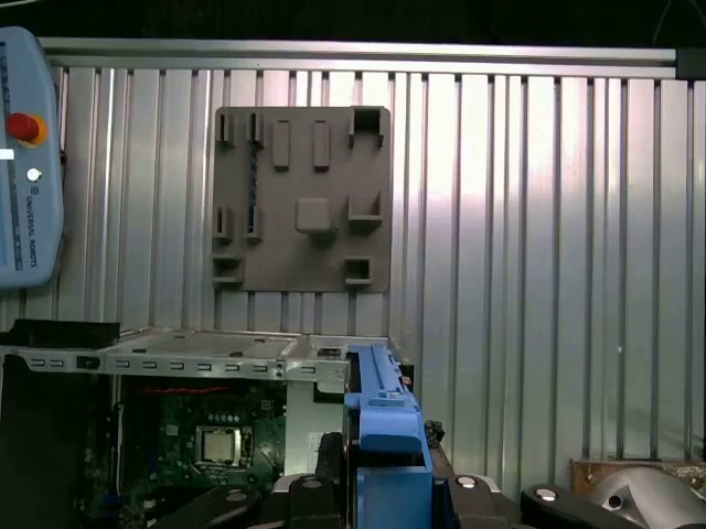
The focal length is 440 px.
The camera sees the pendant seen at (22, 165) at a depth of 48.0 cm.
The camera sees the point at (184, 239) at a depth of 51.3 cm.
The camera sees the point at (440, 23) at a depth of 132.4 cm.
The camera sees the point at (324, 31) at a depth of 132.4 cm.
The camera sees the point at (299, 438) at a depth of 35.3 cm.
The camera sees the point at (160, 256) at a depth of 51.4 cm.
